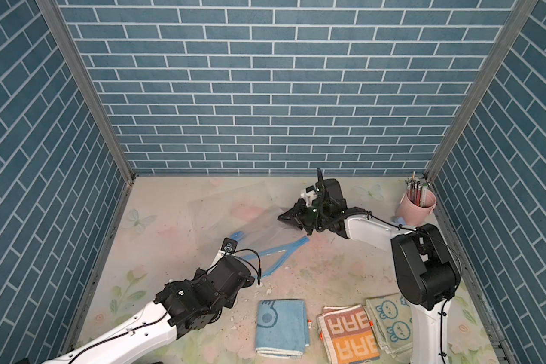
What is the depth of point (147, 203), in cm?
115.1
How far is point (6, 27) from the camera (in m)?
0.678
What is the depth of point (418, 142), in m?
1.161
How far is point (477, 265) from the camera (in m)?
1.010
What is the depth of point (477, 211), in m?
1.008
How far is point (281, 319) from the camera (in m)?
0.857
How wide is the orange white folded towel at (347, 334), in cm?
14.2
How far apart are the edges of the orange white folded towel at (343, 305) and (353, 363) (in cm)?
14.4
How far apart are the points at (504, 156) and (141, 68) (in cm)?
107.5
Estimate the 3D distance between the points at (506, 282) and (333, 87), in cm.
75.0
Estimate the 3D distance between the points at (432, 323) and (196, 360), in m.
0.568
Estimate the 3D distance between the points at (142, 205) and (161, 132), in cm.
27.2
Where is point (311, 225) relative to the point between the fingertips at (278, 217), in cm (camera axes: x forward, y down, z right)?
-8.8, 1.8, 9.2
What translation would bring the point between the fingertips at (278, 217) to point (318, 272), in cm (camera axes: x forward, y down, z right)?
-0.2, 16.8, 12.3
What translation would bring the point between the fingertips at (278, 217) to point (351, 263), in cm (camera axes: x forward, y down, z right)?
2.0, 14.5, 23.1
